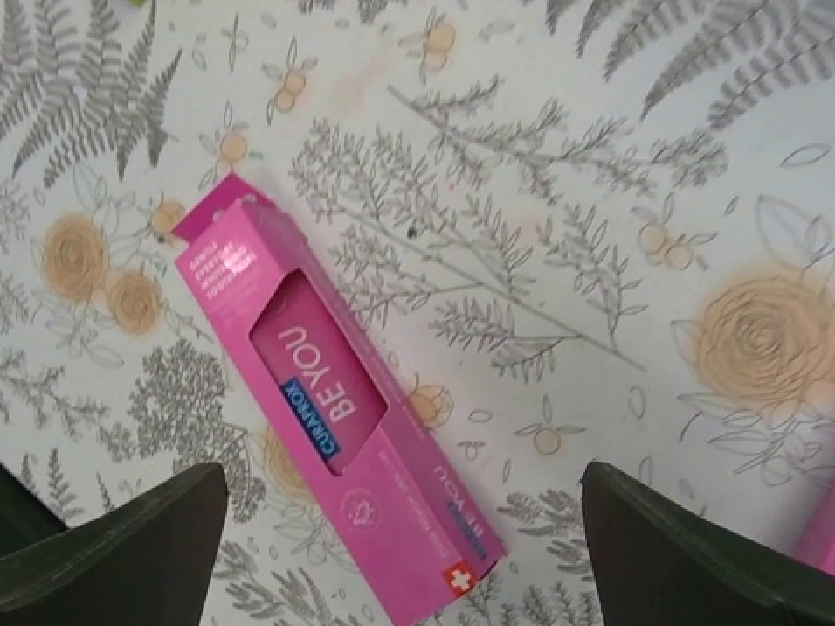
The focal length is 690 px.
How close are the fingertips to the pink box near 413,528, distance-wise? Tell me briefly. Something like 8.4 centimetres.
